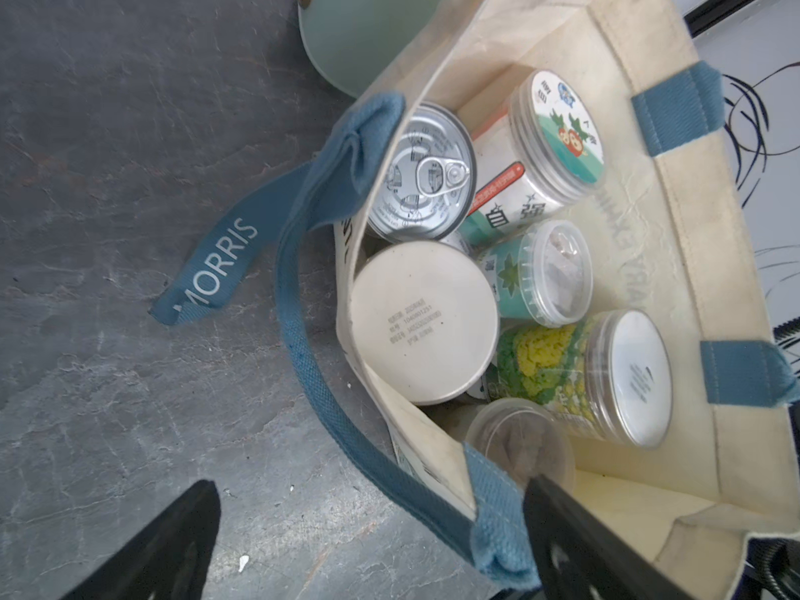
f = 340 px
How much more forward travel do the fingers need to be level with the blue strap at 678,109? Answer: The forward offset of the blue strap at 678,109 from the gripper's fingertips along the gripper's axis is 0.168 metres.
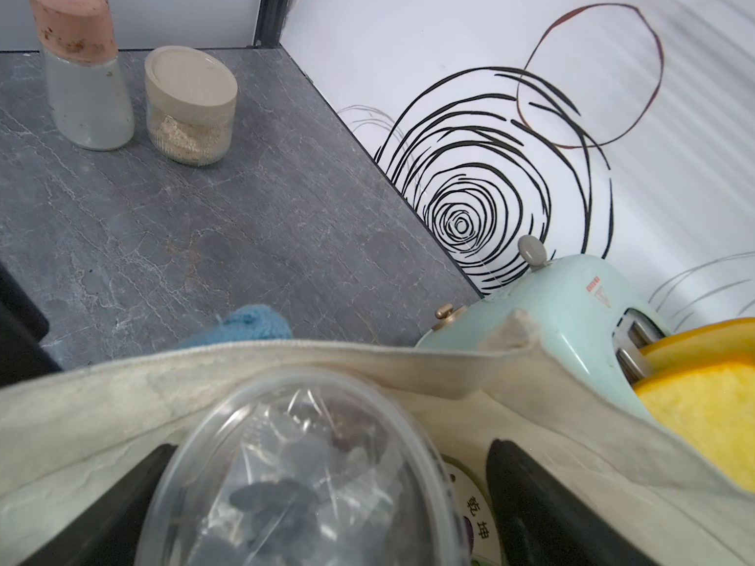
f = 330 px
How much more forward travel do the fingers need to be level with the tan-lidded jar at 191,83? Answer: The forward offset of the tan-lidded jar at 191,83 from the gripper's fingertips along the gripper's axis is 0.282 metres.
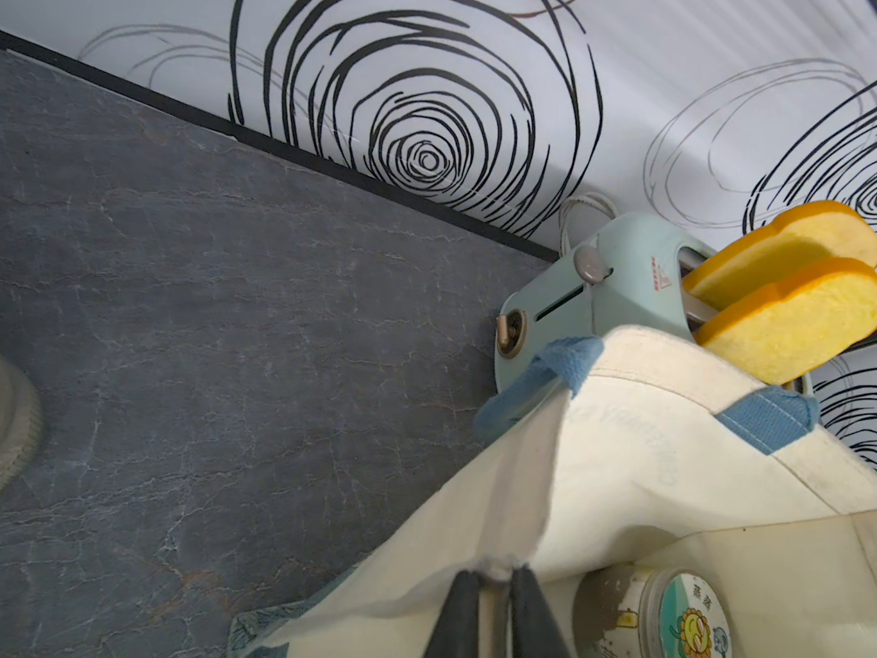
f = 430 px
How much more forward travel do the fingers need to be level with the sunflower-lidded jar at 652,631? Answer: The forward offset of the sunflower-lidded jar at 652,631 from the gripper's fingertips along the gripper's axis is 0.112 metres.
